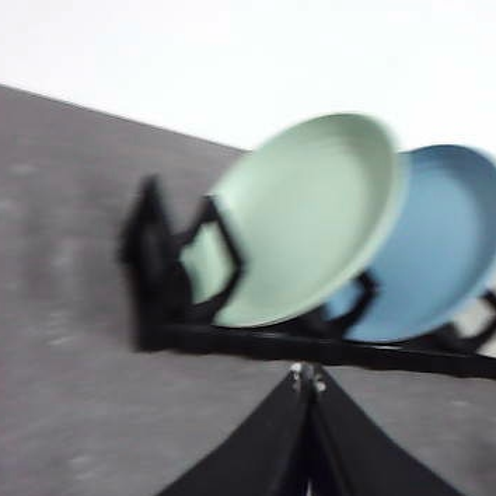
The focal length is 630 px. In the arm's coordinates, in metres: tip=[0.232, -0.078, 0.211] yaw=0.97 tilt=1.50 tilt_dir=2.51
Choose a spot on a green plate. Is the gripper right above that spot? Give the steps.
Green plate: pixel (307, 202)
Where the gripper would land: below the picture
Error right in the picture ≈ 0.040 m
Error up in the picture ≈ 0.392 m
Picture right, in the arm's axes = (cos(yaw), sin(yaw)) = (cos(0.97), sin(0.97)) = (0.565, 0.825)
Picture up, in the arm's axes = (-sin(yaw), cos(yaw)) = (-0.825, 0.565)
Move = error right × picture right + error up × picture up = 0.040 × (0.565, 0.825) + 0.392 × (-0.825, 0.565) = (-0.301, 0.254) m
Goal = tip + move = (0.232, -0.078) + (-0.301, 0.254) = (-0.069, 0.176) m
Length of the move = √((-0.301)² + 0.254²) = 0.394 m
Lined up (within 0.02 m)? 0.394 ≥ 0.02, so no
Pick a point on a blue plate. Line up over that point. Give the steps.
Blue plate: pixel (435, 264)
Where the gripper would land: below the picture
Error right in the picture ≈ 0.160 m
Error up in the picture ≈ 0.380 m
Picture right, in the arm's axes = (cos(yaw), sin(yaw)) = (cos(0.97), sin(0.97)) = (0.565, 0.825)
Picture up, in the arm's axes = (-sin(yaw), cos(yaw)) = (-0.825, 0.565)
Move = error right × picture right + error up × picture up = 0.160 × (0.565, 0.825) + 0.380 × (-0.825, 0.565) = (-0.223, 0.347) m
Goal = tip + move = (0.232, -0.078) + (-0.223, 0.347) = (0.009, 0.269) m
Length of the move = √((-0.223)² + 0.347²) = 0.412 m
Lined up to begin with (within 0.02 m)? 0.412 ≥ 0.02, so no
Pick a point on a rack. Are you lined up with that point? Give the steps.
Rack: pixel (171, 321)
Where the gripper would land: below the picture
Error right in the picture ≈ -0.029 m
Error up in the picture ≈ 0.277 m
Picture right, in the arm's axes = (cos(yaw), sin(yaw)) = (cos(0.97), sin(0.97)) = (0.565, 0.825)
Picture up, in the arm's axes = (-sin(yaw), cos(yaw)) = (-0.825, 0.565)
Move = error right × picture right + error up × picture up = -0.029 × (0.565, 0.825) + 0.277 × (-0.825, 0.565) = (-0.245, 0.133) m
Goal = tip + move = (0.232, -0.078) + (-0.245, 0.133) = (-0.013, 0.055) m
Length of the move = √((-0.245)² + 0.133²) = 0.279 m
Lined up (within 0.02 m)? 0.279 ≥ 0.02, so no
